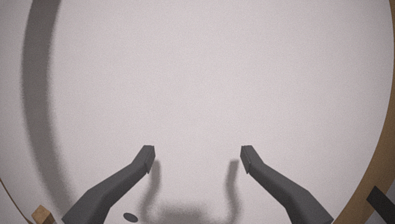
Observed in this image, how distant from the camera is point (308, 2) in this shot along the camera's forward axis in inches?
4.13

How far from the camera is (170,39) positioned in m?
0.121

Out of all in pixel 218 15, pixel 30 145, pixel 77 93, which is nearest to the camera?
pixel 218 15

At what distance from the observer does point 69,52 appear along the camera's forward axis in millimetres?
122

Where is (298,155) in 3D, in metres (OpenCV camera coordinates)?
(0.114, 0.049, 0.153)

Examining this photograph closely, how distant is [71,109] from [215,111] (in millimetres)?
155

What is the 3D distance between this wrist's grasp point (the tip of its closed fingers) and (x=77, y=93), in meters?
0.137

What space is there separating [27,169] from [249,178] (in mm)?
410

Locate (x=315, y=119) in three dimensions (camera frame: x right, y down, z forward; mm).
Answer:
(126, 9, 140)

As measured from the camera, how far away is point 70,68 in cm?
12.7

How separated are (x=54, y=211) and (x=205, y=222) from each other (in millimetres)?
350

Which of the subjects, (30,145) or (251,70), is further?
(30,145)

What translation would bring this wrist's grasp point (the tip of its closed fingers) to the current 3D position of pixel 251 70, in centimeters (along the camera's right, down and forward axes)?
(4.5, -6.7, 0.3)

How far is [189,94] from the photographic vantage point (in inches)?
5.31

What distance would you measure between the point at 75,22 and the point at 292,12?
0.211 metres

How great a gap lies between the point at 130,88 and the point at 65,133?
11.4 centimetres

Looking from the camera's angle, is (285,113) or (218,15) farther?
(285,113)

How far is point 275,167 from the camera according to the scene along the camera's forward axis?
15.7 centimetres

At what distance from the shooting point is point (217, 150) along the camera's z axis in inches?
5.91

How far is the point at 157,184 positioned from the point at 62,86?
0.155 m

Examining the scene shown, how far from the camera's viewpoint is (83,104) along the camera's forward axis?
0.454 feet

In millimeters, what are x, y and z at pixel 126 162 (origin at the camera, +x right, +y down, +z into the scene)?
(-77, 55, 157)

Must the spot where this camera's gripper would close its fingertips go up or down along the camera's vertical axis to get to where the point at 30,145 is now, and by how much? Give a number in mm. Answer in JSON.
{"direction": "down", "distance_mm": 25}

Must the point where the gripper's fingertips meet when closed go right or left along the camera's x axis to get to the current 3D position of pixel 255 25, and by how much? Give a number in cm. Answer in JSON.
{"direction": "right", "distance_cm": 4.9}

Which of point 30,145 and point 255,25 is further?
point 30,145

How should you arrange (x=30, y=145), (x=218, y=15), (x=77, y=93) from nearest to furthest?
(x=218, y=15), (x=77, y=93), (x=30, y=145)

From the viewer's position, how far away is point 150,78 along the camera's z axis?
13.1 centimetres
